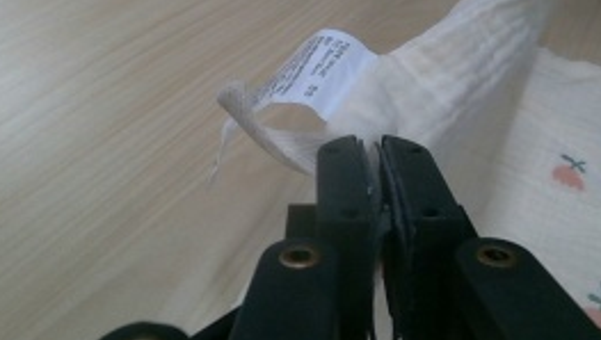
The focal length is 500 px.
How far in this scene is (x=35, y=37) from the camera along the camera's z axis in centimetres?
29.7

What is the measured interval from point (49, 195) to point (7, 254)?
0.102 feet

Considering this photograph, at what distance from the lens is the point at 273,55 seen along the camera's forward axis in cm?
30.4

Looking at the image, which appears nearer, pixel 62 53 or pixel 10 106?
pixel 10 106

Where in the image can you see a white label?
(318, 71)

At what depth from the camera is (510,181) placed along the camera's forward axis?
0.253 metres

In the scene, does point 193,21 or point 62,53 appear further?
point 193,21

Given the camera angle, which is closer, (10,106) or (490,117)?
(10,106)

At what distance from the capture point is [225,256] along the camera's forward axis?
0.213 m

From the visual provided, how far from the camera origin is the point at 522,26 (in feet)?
0.640

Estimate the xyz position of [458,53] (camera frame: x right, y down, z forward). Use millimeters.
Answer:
(58, -43, 176)

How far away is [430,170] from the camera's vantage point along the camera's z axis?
91 mm

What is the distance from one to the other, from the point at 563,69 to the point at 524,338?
31.7 centimetres

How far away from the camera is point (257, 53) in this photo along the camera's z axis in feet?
0.996

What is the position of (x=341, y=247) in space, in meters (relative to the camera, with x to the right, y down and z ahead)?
(0.006, 0.012, 0.077)

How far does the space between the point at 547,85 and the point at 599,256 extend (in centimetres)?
12.6

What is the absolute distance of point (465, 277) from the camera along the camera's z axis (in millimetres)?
66

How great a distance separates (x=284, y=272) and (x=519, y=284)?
3.1 cm
